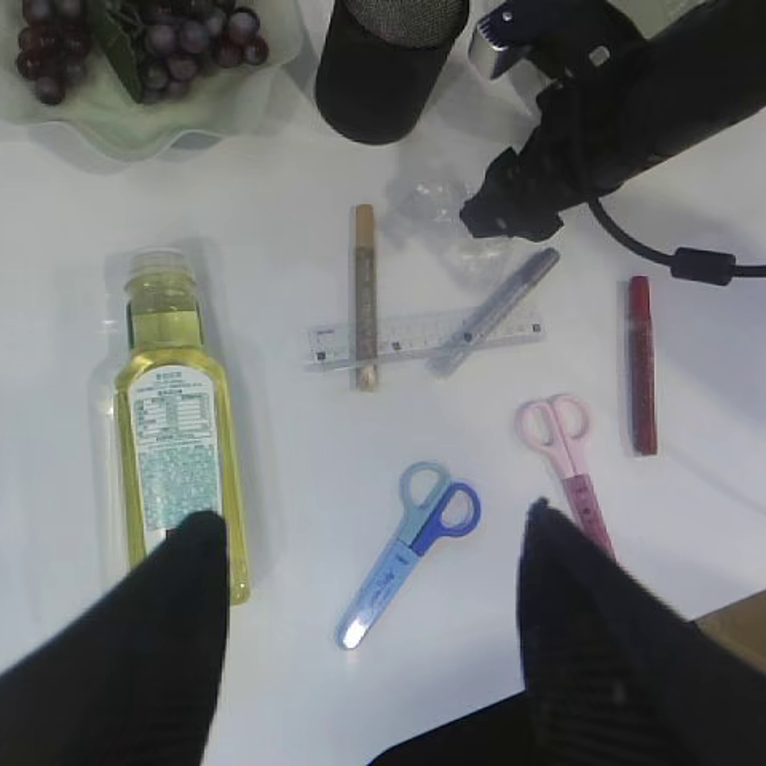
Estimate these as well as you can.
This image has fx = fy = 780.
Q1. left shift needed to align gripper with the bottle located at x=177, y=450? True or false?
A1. True

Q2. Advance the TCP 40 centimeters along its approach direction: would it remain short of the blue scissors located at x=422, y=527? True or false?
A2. False

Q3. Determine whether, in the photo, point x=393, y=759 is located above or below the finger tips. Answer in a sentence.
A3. Point x=393, y=759 appears below the finger tips in the photo.

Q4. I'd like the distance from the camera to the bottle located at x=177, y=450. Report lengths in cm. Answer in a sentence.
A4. The bottle located at x=177, y=450 has a depth from the camera of 40.5 centimeters.

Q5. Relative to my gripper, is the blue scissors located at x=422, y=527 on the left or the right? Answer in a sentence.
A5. The blue scissors located at x=422, y=527 are positioned to the gripper's right.

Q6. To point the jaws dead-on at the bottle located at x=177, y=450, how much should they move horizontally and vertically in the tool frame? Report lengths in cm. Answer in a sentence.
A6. To line the gripper up with the bottle located at x=177, y=450 in its own frame, it should move 9.9 centimeters to the left and 11.8 centimeters down.

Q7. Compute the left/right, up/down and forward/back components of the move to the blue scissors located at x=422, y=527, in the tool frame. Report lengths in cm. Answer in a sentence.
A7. Using the gripper's own axes, the move from the fingertips to the blue scissors located at x=422, y=527 is 3.3 centimeters to the right, 19.7 centimeters down and 30.9 centimeters forward.

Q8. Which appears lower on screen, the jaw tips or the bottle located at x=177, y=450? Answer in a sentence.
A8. In the 2D image, the jaw tips appear lower than the bottle located at x=177, y=450.

